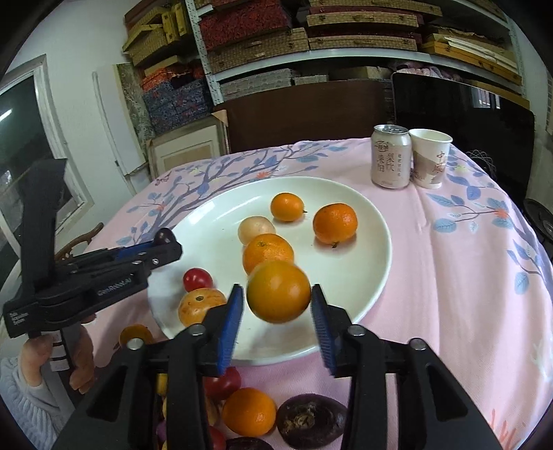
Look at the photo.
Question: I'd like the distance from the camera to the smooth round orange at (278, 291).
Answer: 107 mm

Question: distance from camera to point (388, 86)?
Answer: 713 mm

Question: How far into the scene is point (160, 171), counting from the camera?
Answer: 1240 mm

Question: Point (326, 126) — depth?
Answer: 928 mm

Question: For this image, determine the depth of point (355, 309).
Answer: 136 mm

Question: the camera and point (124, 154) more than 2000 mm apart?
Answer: nope

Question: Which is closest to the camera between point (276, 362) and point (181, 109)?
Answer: point (276, 362)

